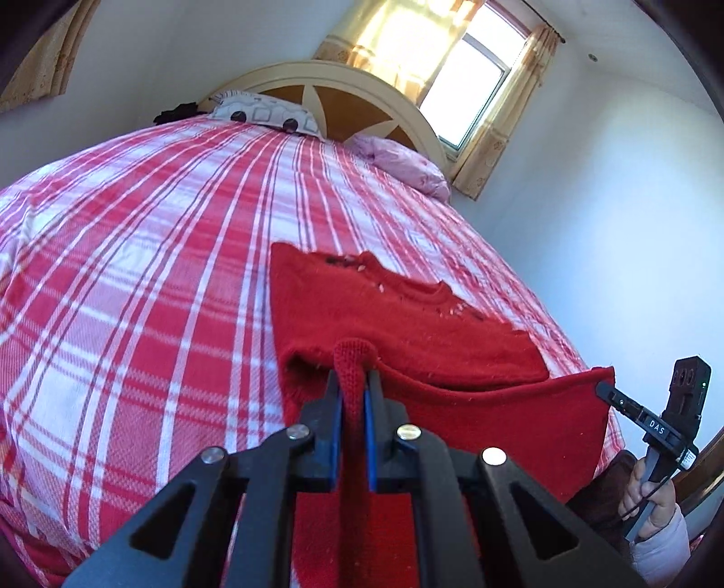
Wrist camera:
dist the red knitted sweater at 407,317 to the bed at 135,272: 28.2 cm.
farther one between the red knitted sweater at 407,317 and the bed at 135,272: The red knitted sweater.
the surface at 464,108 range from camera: 157.0 cm.
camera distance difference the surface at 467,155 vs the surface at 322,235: 127.3 cm.
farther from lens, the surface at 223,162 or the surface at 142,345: The surface at 223,162.
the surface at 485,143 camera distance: 160.7 cm.
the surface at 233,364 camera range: 18.5 cm.
